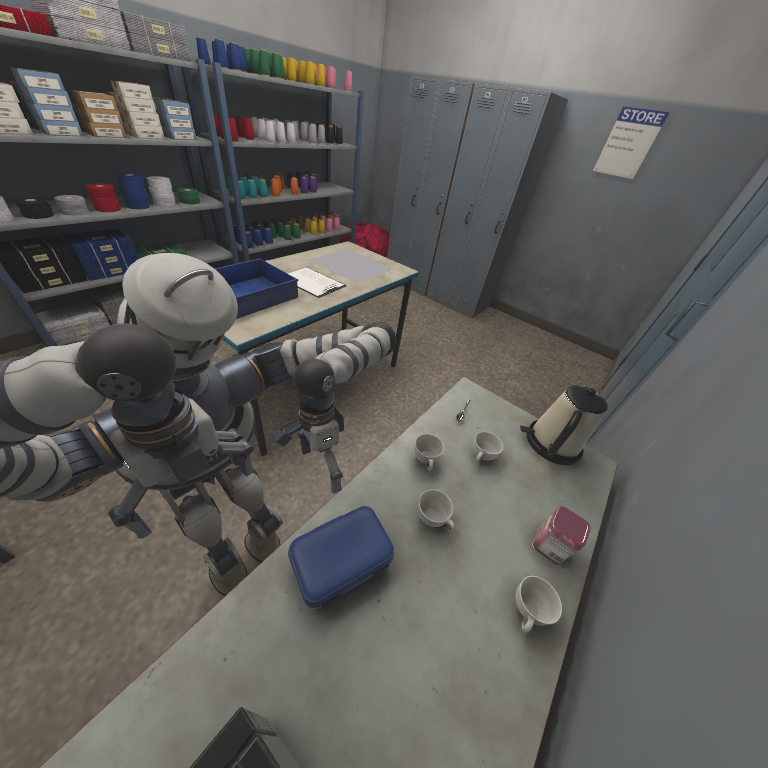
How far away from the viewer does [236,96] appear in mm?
2452

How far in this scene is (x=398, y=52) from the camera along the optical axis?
3101 mm

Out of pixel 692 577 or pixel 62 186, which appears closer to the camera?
pixel 692 577

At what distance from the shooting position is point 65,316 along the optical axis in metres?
2.08

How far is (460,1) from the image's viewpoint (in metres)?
2.64

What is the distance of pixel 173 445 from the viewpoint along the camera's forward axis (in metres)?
0.32

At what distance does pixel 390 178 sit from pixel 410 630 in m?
4.26

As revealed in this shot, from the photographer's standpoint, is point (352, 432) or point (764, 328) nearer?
point (764, 328)

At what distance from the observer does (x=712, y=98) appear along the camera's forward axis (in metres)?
2.08

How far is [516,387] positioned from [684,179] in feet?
6.20

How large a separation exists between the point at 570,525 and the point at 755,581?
1.141 feet

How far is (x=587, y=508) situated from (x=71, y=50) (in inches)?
130.80

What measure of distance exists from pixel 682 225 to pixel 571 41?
159.6 cm

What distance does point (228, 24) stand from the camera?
2.21 meters

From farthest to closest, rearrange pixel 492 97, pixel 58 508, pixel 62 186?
pixel 492 97 > pixel 62 186 > pixel 58 508

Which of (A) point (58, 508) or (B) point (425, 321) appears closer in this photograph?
(A) point (58, 508)

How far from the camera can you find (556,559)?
2.553 feet

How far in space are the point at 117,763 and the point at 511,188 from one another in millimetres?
3390

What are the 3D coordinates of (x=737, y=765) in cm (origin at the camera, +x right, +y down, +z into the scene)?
(34.8, 37.6, 31.4)

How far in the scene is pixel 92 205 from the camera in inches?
78.21

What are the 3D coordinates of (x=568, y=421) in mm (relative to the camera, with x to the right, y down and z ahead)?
(553, 112, 954)

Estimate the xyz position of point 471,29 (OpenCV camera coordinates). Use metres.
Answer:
(0.737, -2.985, 2.680)

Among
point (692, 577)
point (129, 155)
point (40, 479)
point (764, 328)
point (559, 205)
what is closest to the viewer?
point (40, 479)
